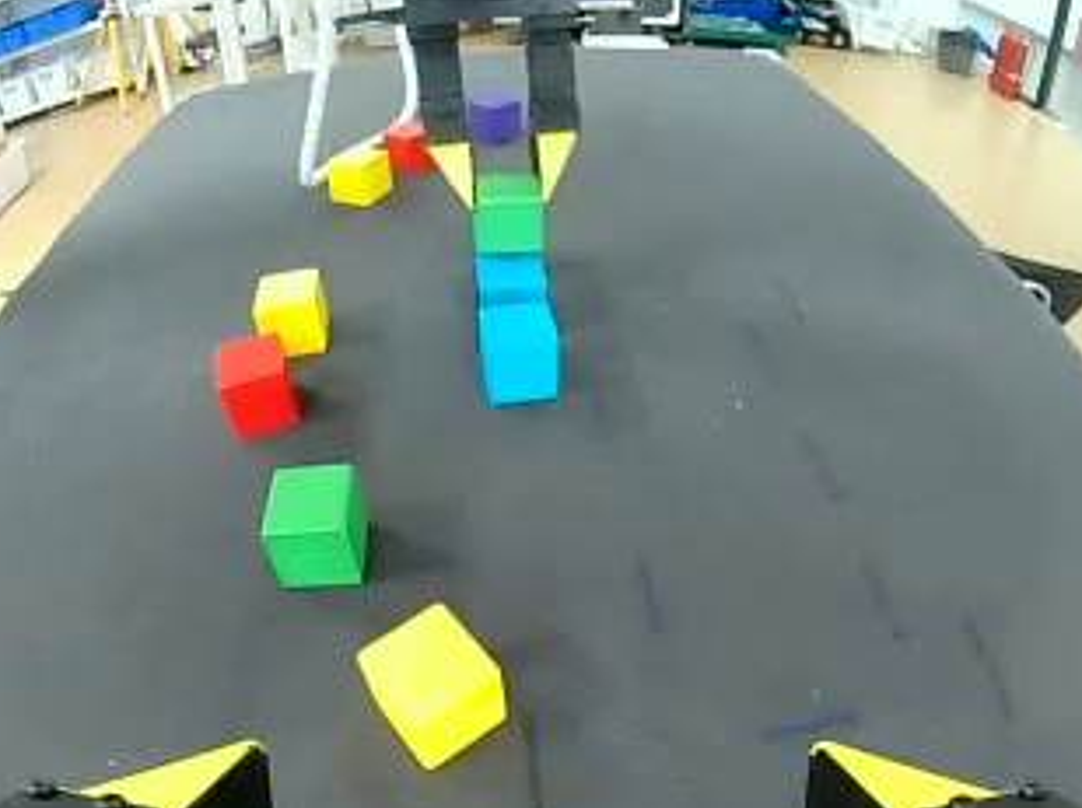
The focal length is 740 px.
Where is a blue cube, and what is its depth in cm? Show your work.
Position in the image: (516, 330)
Opposite edges: (519, 306), (519, 404)
Span in pixels = 404 - 306 = 98 px
Physical span ≈ 4.2 cm
Depth = focal length · physical span / span in pixels = 740 · 4.2 / 98 = 31.7 cm
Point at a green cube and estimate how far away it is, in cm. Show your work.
Position in the image: (313, 512)
Opposite edges: (315, 466), (315, 585)
Span in pixels = 585 - 466 = 119 px
Physical span ≈ 4.1 cm
Depth = focal length · physical span / span in pixels = 740 · 4.1 / 119 = 25.5 cm
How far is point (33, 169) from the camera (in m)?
2.783
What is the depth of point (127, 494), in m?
0.278
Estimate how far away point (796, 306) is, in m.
0.366
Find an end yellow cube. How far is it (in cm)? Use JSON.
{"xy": [358, 180], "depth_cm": 43.4}
